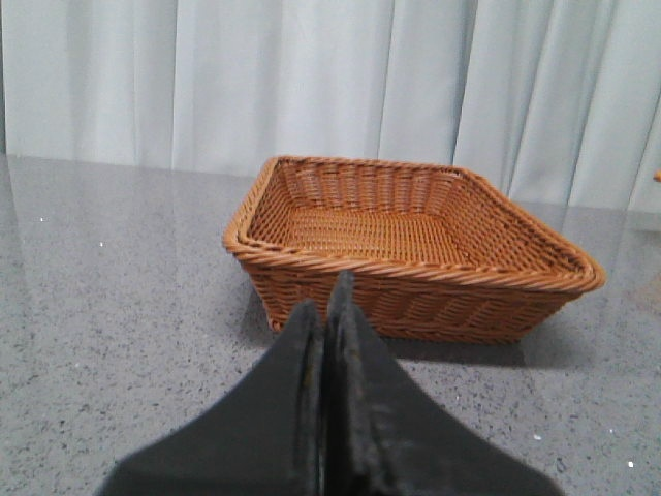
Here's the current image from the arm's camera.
- pixel column 463, row 171 vs pixel column 633, row 191 farther: pixel column 633, row 191
- closer: pixel column 7, row 144 or pixel column 167, row 330: pixel column 167, row 330
- viewer distance to pixel column 350, row 82: 0.744 meters
- pixel column 518, row 115 distance to camera: 0.759 meters
